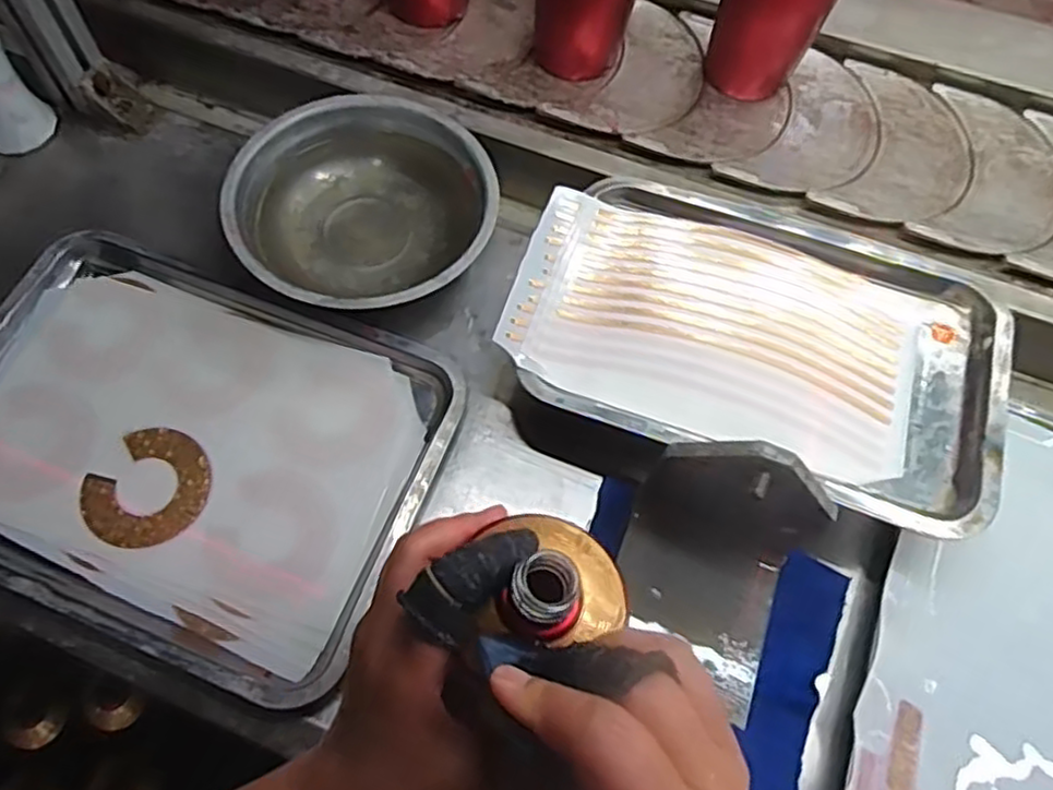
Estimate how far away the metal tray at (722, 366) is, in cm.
50.1
